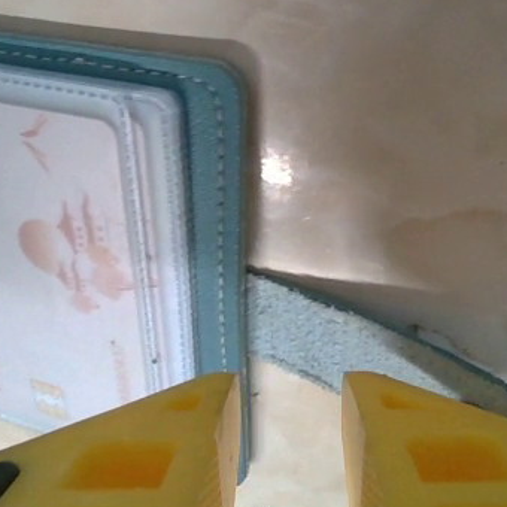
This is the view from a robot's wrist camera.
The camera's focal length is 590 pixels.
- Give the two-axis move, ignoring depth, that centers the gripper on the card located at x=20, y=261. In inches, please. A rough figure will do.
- Shift it 2 inches to the left and 0 inches up.
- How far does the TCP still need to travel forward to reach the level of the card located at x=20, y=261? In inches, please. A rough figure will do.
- Approx. 1 inch.
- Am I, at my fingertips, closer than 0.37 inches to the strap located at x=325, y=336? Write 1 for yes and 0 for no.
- 0
